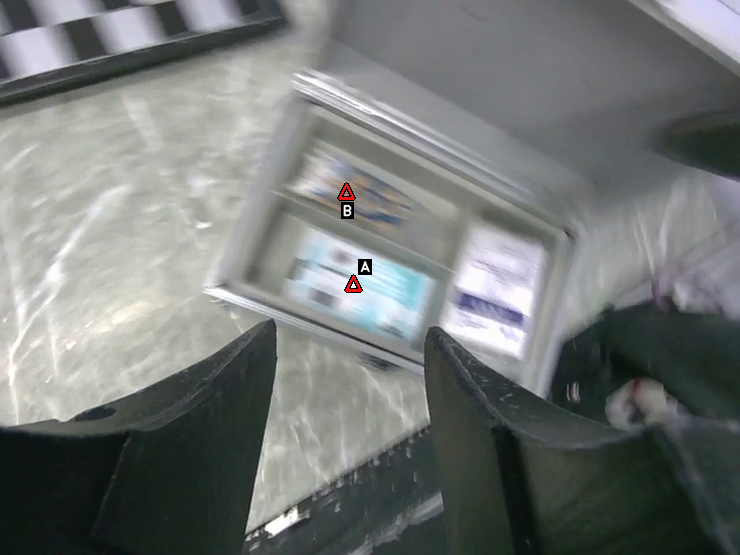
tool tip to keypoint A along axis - 0.130 metres
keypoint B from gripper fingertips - 0.205 metres
